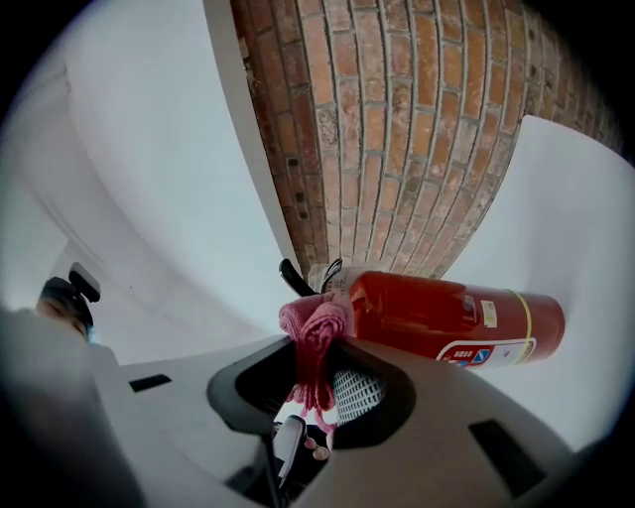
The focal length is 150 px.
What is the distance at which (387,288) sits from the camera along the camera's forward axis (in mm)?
157

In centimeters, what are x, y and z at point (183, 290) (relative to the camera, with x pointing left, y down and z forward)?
(181.0, 38.8, 169.8)

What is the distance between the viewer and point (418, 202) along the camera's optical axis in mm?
384

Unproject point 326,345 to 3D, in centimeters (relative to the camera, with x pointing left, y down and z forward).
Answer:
(-0.9, 5.6, 9.3)

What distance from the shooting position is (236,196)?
0.387 meters

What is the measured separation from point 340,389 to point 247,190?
44.1cm

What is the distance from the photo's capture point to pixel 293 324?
0.097m

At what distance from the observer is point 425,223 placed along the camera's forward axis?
424 mm

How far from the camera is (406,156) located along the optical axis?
0.996 feet

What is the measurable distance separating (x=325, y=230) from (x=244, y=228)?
0.307 metres

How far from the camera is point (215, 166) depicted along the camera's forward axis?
31.8 cm

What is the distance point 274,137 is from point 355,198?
31.2 cm

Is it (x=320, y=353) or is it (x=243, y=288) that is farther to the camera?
(x=243, y=288)

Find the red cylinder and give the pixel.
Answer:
[447,317]

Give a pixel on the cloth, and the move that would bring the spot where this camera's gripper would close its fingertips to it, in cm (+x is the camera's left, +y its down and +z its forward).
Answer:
[313,332], offset (-0.7, -0.7, -1.4)

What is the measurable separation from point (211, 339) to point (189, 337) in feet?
1.548

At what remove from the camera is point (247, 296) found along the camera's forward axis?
109.7 cm

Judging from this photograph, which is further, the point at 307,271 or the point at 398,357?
the point at 307,271

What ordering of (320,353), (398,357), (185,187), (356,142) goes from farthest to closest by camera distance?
(185,187) → (356,142) → (320,353) → (398,357)
